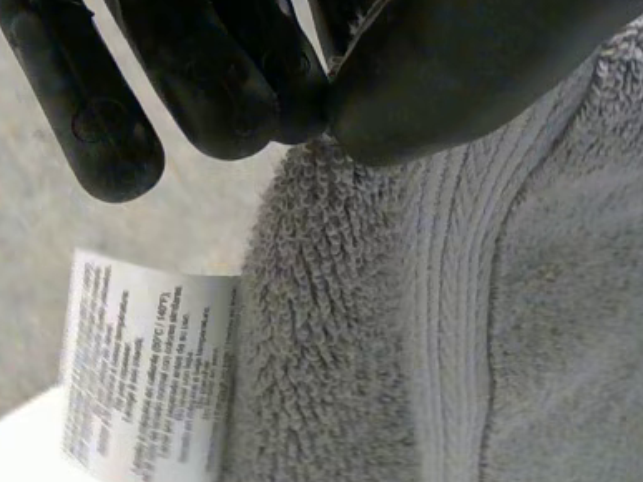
How far does the spot at pixel (122, 221) sit from the spot at pixel (55, 210) in cm? Just the number.
6.3

The spot at pixel (2, 98) or the spot at pixel (206, 266), which one's closer?
spot at pixel (2, 98)

Taking depth into account, what's the distance between the spot at pixel (226, 180) and the spot at pixel (19, 411) in cm? Just the number.
29.6

I'd like the distance from the camera to the spot at pixel (55, 210). (in cm) Just the number.
60.3

Can you tell how far the spot at pixel (19, 411) is from the camera in cm? Just the number.
61.5

Taking depth into account, what's the distance between the spot at pixel (2, 98) and the spot at pixel (206, 266) in cm? Just the number.
25.6

Can you tell how far the spot at pixel (226, 180) is from the camera in cm? Just the number.
68.1

